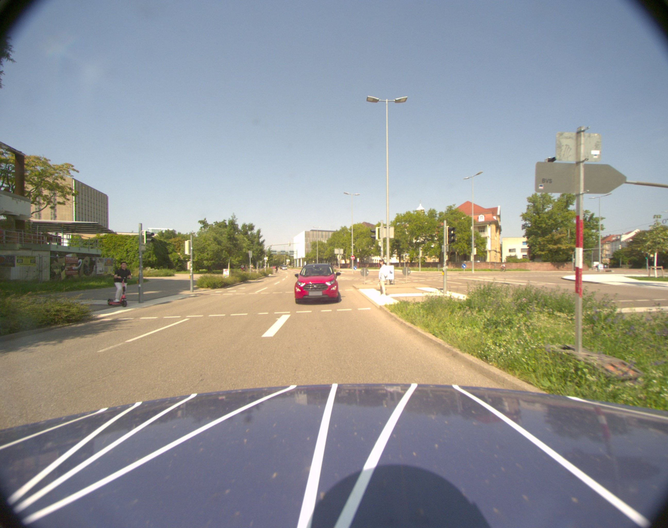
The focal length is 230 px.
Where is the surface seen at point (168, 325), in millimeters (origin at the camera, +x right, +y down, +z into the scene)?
(-4976, 1757, 6980)

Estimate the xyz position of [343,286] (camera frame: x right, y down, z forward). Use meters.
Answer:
(0.61, 1.44, 17.37)

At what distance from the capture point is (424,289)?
14.1m

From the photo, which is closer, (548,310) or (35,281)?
(548,310)

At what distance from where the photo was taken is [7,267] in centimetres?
1345

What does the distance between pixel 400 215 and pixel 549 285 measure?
217 feet

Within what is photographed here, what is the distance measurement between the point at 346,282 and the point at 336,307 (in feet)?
37.8

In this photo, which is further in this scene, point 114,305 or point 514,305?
point 114,305

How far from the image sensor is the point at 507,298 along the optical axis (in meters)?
7.62

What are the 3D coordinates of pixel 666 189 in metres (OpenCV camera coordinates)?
(16.67, -3.89, 11.79)

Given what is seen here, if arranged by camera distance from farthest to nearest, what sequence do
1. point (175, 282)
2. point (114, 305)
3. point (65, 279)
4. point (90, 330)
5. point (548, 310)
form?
point (175, 282) → point (65, 279) → point (114, 305) → point (90, 330) → point (548, 310)

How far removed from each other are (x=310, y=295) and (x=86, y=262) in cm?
2054

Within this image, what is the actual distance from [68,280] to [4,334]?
46.5ft

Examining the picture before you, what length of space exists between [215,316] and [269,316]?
194 cm

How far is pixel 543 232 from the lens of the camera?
67.6 metres

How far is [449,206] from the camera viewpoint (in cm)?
6759

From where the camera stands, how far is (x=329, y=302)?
9.07m

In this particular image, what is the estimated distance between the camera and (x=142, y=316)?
27.9ft

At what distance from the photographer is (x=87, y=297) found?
38.9 ft

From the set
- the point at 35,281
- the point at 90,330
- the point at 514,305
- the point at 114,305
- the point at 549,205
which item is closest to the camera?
the point at 549,205

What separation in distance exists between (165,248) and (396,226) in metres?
61.5

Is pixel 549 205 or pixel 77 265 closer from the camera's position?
pixel 549 205

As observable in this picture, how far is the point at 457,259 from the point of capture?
256 feet
